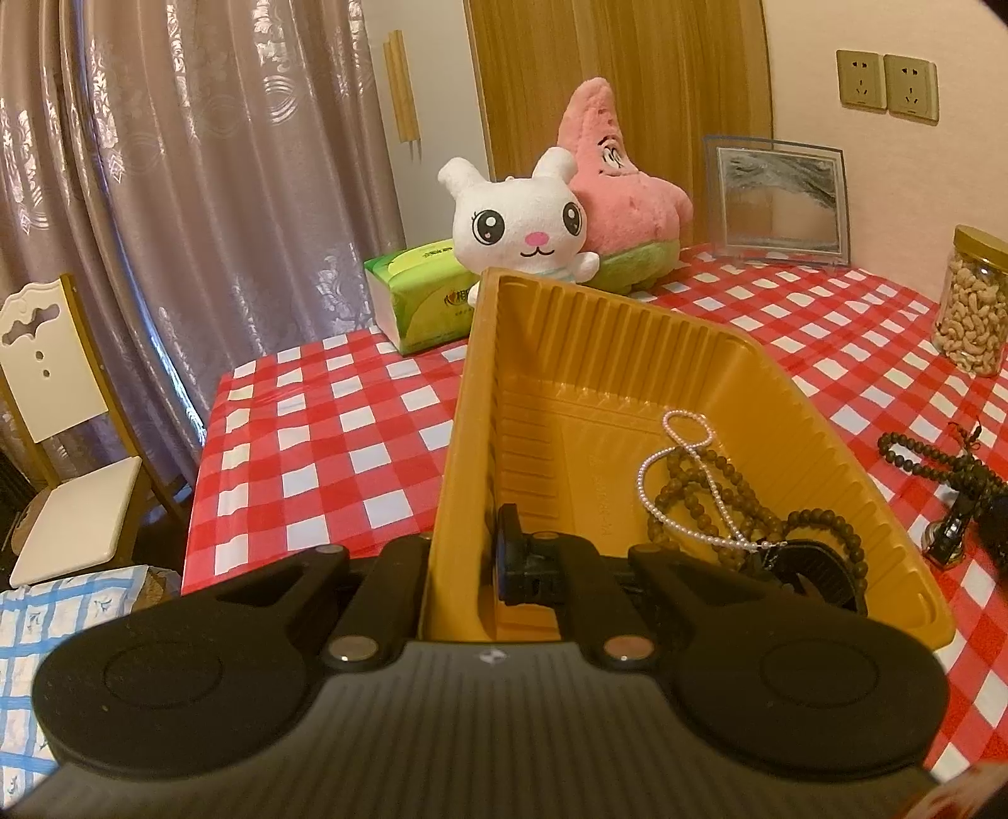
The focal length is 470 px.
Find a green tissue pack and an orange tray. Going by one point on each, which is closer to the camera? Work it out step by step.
Green tissue pack: pixel (418, 288), depth ~ 42.8 cm
Orange tray: pixel (572, 377), depth ~ 31.2 cm
Comparison: 31.2 < 42.8
Answer: orange tray
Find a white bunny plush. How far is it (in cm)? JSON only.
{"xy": [526, 225], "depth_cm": 37.6}
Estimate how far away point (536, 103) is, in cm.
47.5
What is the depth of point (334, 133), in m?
1.117
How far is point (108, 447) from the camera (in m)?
1.202
